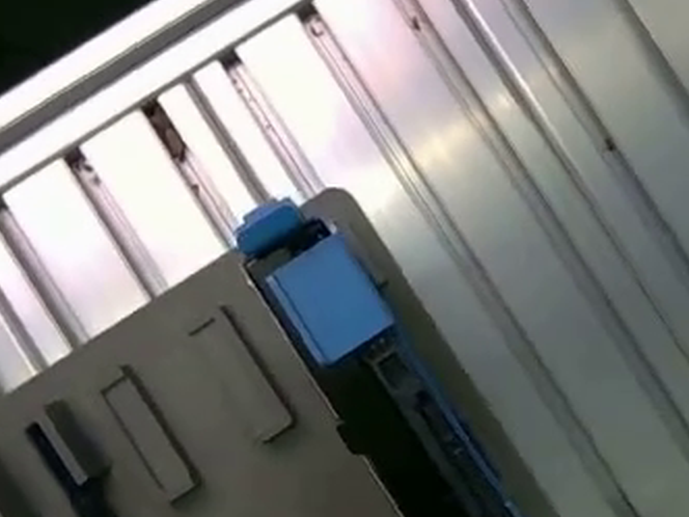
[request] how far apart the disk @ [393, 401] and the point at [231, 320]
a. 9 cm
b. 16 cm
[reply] b
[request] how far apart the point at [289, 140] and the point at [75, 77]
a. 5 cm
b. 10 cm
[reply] b
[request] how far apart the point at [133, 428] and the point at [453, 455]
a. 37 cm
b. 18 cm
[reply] b
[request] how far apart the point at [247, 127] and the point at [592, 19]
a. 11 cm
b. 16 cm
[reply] b
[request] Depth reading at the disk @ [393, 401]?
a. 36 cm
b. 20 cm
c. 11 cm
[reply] b
